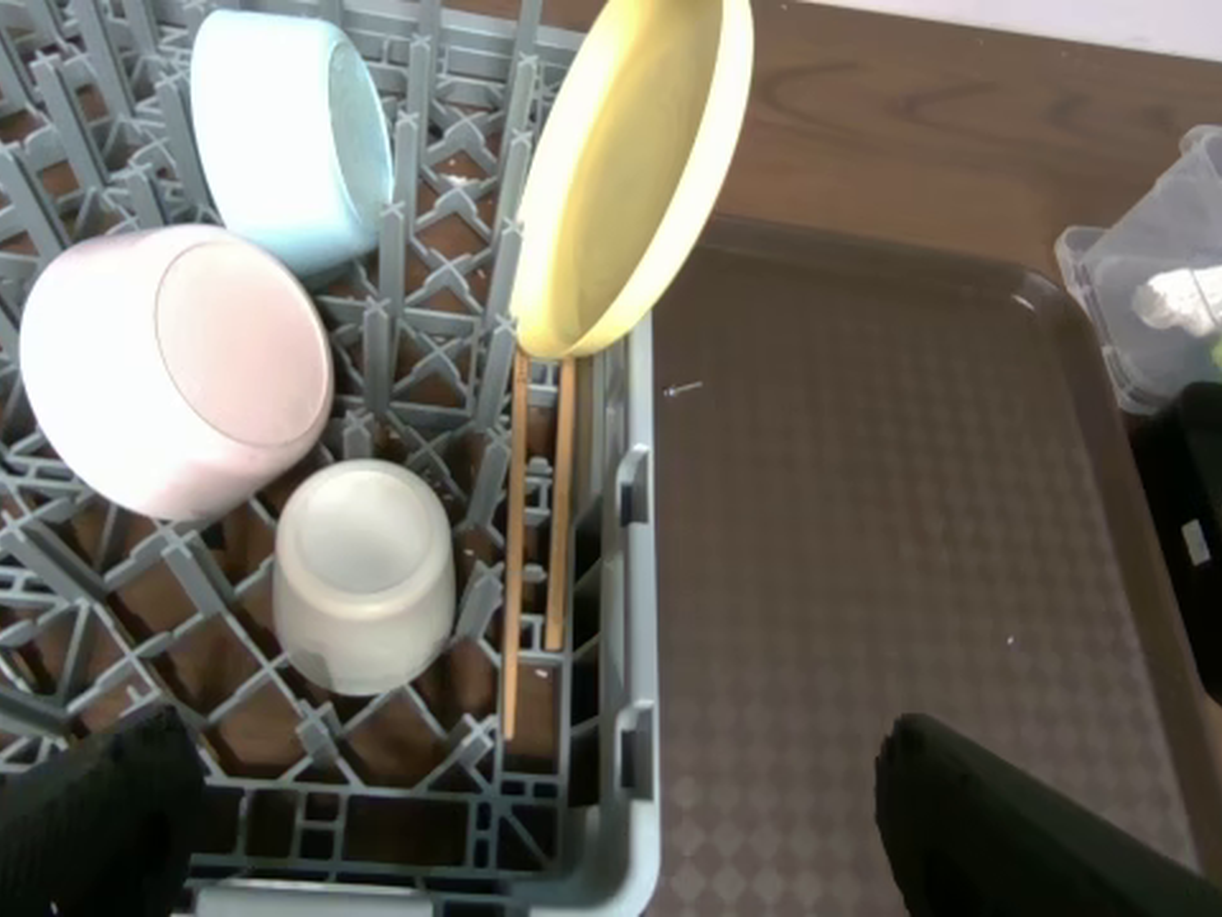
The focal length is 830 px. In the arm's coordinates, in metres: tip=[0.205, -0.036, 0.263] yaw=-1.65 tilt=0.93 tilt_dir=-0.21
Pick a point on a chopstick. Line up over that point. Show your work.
Chopstick: pixel (563, 574)
Spot straight below the gripper: (412, 836)
Gap right in the picture ≈ 0.058 m
Gap up in the picture ≈ 0.110 m
Picture right, in the arm's axes = (cos(yaw), sin(yaw)) = (cos(-1.65), sin(-1.65)) = (-0.079, -0.997)
Picture up, in the arm's axes = (-sin(yaw), cos(yaw)) = (0.997, -0.079)
Move = gap right · picture right + gap up · picture up = 0.058 · (-0.079, -0.997) + 0.110 · (0.997, -0.079) = (0.105, -0.067) m
Target = tip + move = (0.205, -0.036) + (0.105, -0.067) = (0.310, -0.103) m
Length of the move = √(0.105² + (-0.067)²) = 0.125 m
Lined up to begin with (within 0.02 m)? 0.125 ≥ 0.02, so no
